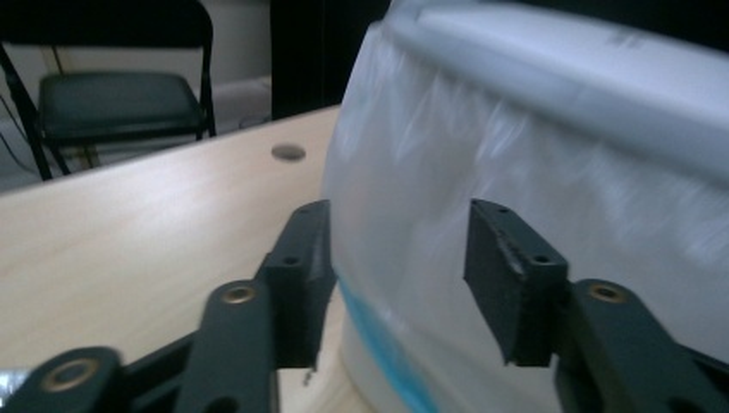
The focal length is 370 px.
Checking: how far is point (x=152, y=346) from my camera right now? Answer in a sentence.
Point (x=152, y=346) sits 279 mm from the camera.

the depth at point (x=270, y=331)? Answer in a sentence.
Along the camera's viewing axis, point (x=270, y=331) is 61 mm out.

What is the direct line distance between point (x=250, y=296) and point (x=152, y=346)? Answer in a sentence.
Measured point to point, point (x=250, y=296) and point (x=152, y=346) are 268 mm apart.

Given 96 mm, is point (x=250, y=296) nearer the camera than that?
Yep

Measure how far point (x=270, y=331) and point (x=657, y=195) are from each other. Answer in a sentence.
The distance separating point (x=270, y=331) and point (x=657, y=195) is roughly 104 mm.

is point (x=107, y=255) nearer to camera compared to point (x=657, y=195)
Nope

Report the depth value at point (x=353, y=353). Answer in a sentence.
The range from the camera to point (x=353, y=353) is 270 mm.

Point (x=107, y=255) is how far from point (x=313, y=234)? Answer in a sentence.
The direct distance between point (x=313, y=234) and point (x=107, y=255) works out to 341 mm.

